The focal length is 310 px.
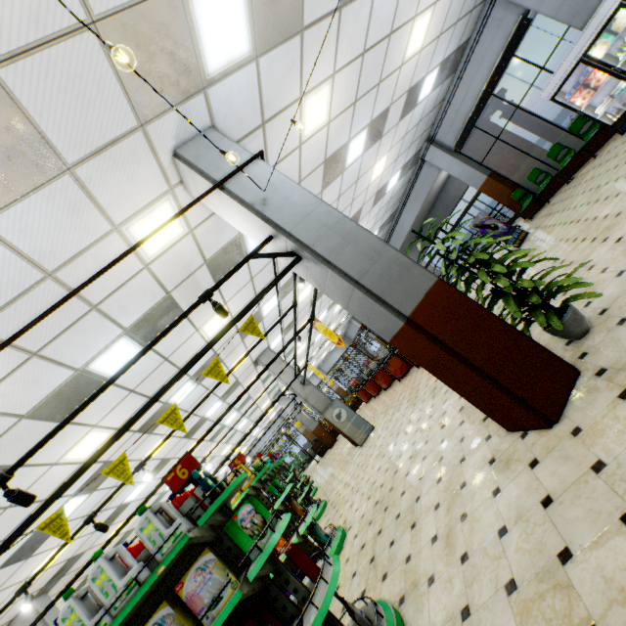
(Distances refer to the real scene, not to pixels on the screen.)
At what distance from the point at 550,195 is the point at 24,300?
47.5 ft

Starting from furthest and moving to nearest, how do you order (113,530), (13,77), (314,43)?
1. (113,530)
2. (314,43)
3. (13,77)

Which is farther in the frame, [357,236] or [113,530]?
[113,530]

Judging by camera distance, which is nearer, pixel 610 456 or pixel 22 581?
pixel 610 456

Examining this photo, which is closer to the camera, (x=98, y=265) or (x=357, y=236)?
(x=357, y=236)

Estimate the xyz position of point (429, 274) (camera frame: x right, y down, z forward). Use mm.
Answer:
(1238, -409, 3314)

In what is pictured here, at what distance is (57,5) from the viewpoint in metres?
2.35

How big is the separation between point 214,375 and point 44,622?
12331mm

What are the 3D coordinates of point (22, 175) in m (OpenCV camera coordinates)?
(-2.61, -1.23, 2.81)

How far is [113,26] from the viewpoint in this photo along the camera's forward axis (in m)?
2.68

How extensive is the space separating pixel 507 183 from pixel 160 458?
15792 mm

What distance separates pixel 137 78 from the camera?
3.06 meters

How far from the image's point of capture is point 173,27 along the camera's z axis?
304 centimetres

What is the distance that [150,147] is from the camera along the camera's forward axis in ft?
11.8

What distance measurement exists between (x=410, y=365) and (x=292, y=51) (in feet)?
36.3

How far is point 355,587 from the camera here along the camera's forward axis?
4023mm

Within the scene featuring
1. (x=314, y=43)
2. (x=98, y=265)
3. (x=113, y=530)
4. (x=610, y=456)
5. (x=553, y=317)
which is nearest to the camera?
(x=610, y=456)

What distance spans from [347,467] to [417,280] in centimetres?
892

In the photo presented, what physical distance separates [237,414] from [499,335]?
14619mm

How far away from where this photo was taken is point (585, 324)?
328 centimetres

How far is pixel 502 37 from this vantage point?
29.6 ft

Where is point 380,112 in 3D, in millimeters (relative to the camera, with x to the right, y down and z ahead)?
(1687, -4965, 7770)

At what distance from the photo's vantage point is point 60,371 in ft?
15.1
